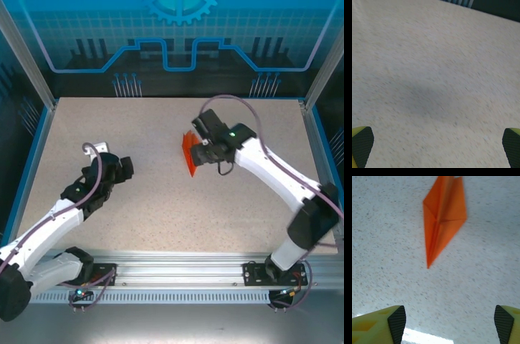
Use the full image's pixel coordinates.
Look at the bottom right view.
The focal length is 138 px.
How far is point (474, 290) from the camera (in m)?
0.28
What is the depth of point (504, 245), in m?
0.29
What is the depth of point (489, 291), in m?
0.28
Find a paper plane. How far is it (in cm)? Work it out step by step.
Position in the image: (442, 218)
Endpoints: (423, 222), (466, 220)
Span in pixels = sqrt((466 - 423)^2 + (222 - 220)^2) = 43 px
Actual span ≈ 8.9 cm
Distance = focal length * actual span / span in pixels = 138 * 8.9 / 43 = 28.6 cm
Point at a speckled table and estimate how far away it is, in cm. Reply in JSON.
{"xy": [503, 263], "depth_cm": 29.0}
